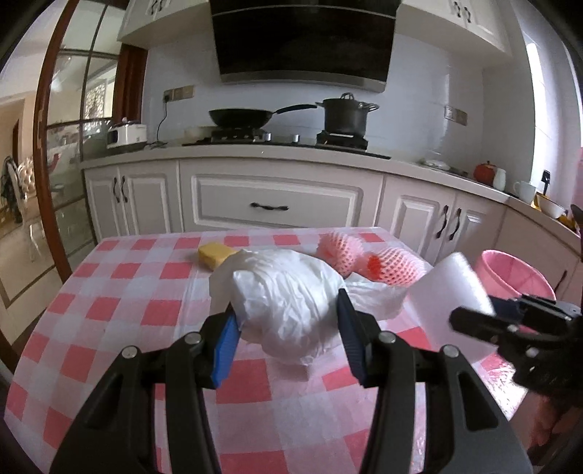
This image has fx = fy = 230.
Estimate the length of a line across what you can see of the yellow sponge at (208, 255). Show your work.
Physical span ~ 5.8 cm
Edge pixels: (199, 263), (224, 244)
Apparent span = sqrt((224 - 199)**2 + (263 - 244)**2) = 31 px
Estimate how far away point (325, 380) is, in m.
0.212
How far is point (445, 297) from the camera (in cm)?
12.9
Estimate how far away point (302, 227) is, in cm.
79.2
